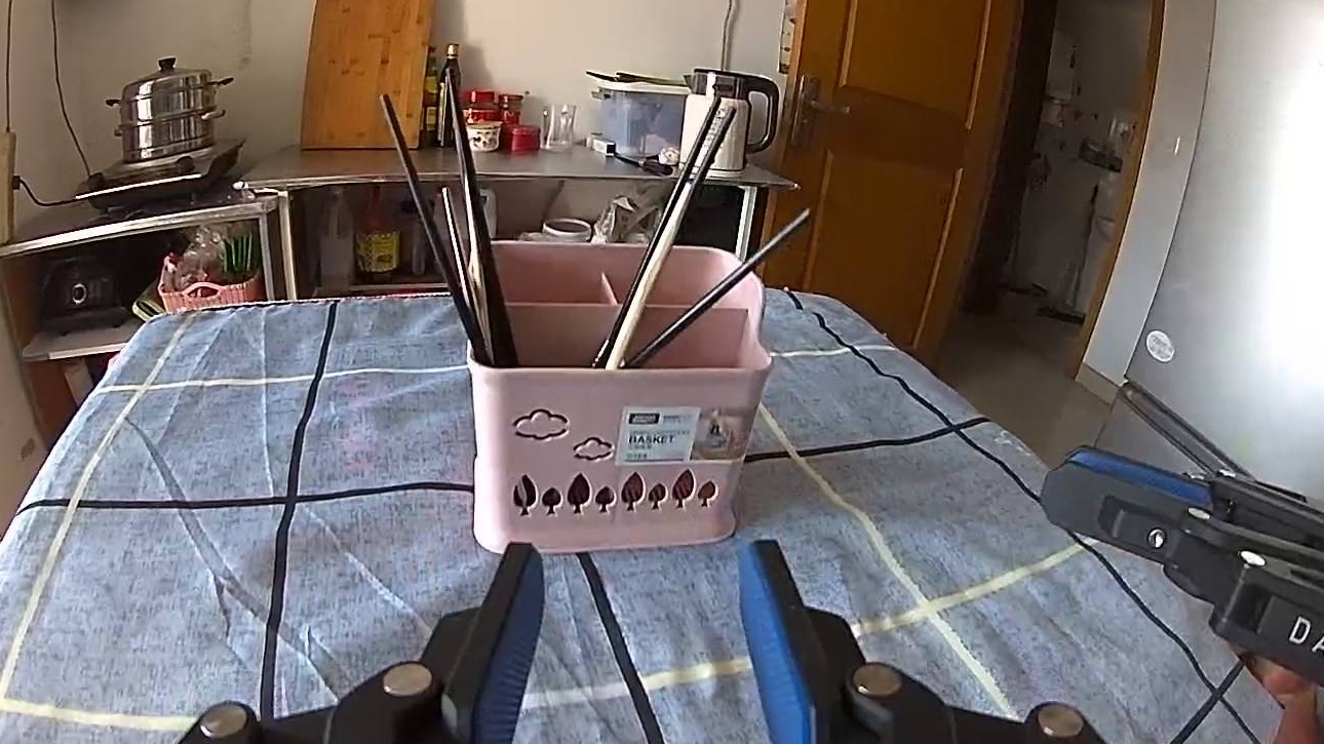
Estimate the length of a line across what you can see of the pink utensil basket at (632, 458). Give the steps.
Physical size ≈ 13.9 cm
Opposite edges: (472, 395), (759, 402)
Apparent size = √((759 − 472)² + (402 − 395)²) = 287 px
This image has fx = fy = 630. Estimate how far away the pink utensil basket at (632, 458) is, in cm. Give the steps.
Depth = focal length × physical size ÷ apparent size = 630 × 13.9 ÷ 287 = 30.5 cm
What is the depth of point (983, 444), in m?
0.466
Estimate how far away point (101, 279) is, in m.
1.015
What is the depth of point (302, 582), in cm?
27.9
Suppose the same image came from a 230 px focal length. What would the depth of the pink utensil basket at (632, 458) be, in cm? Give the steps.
Depth = focal length × physical size ÷ apparent size = 230 × 13.9 ÷ 287 = 11.1 cm
